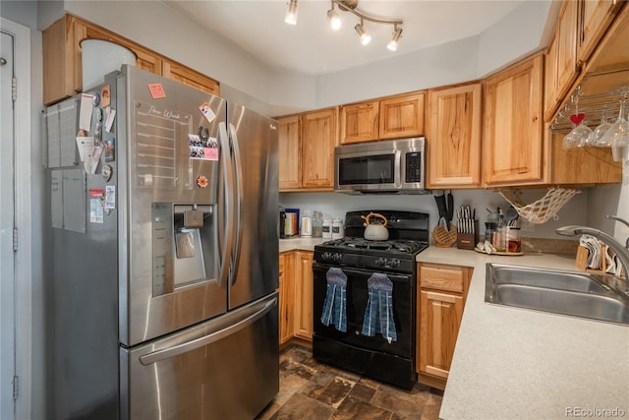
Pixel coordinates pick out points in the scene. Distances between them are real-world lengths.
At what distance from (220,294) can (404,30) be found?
6.72ft

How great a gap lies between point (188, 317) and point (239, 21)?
5.90 feet

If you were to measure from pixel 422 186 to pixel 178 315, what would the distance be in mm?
1813

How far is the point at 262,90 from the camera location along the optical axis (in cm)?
257

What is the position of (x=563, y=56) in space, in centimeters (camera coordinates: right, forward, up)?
(101, 118, 62)

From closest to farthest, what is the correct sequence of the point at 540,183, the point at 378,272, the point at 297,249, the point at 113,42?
the point at 113,42
the point at 540,183
the point at 378,272
the point at 297,249

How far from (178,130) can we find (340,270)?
148 centimetres

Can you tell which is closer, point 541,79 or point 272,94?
point 541,79

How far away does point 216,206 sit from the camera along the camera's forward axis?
1390 millimetres

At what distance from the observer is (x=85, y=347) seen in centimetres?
131

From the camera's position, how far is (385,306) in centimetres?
204

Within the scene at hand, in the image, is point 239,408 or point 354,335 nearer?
point 239,408

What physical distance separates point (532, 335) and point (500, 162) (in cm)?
140

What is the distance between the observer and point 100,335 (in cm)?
123

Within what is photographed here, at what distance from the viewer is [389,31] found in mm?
2018

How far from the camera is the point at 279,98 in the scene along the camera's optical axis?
8.81 ft

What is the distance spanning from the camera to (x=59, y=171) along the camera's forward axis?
1455 mm

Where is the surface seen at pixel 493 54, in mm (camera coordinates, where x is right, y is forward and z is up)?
(1170, 1911, 1013)

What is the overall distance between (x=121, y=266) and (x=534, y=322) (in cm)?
147

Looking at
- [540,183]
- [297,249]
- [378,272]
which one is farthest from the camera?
[297,249]

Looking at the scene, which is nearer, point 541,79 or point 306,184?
point 541,79

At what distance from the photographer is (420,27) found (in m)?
1.97

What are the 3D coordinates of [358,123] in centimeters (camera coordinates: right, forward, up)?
(38, 256, 75)
